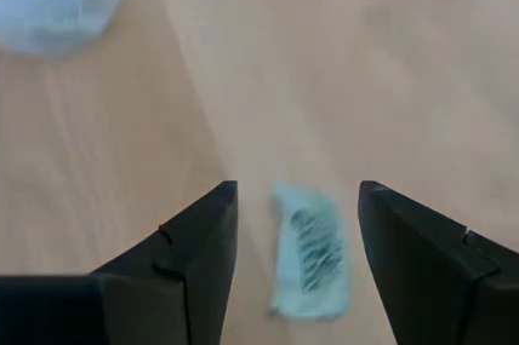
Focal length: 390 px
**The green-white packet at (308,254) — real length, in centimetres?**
5.2 centimetres.

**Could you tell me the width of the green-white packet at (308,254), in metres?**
0.029 metres.

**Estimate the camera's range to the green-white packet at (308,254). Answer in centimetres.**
16.3 centimetres.

